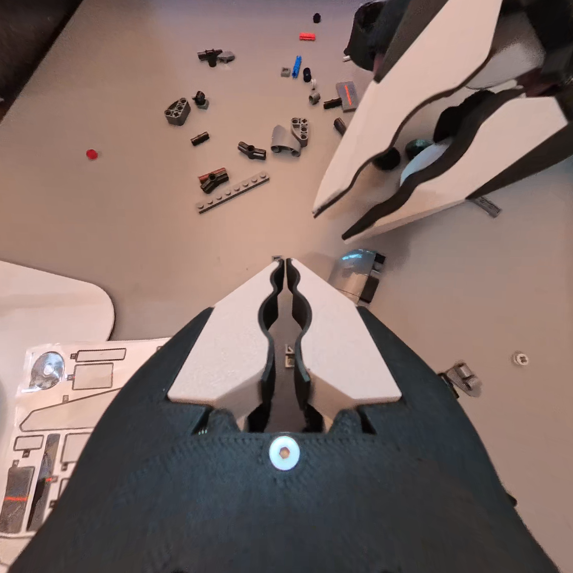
> What's the depth to the worktop near <124, 232>, in cm? Number only.
19.0
> How far off is the point at <412, 475> from whoever took this picture, in cm? Number only.
4.6
> How far from the point at <159, 165> is the worktop near <124, 232>, in cm? Number only.
6.6
> Which is at a greater distance from the camera, the point at <63, 383> or the point at <159, 165>?
point at <159, 165>
> The point at <127, 326> is how far from the camera, in cm? Number only.
17.1
> Estimate the distance that separates the point at <63, 383> and the point at <309, 387>. Give it in cm. Number only.
17.9
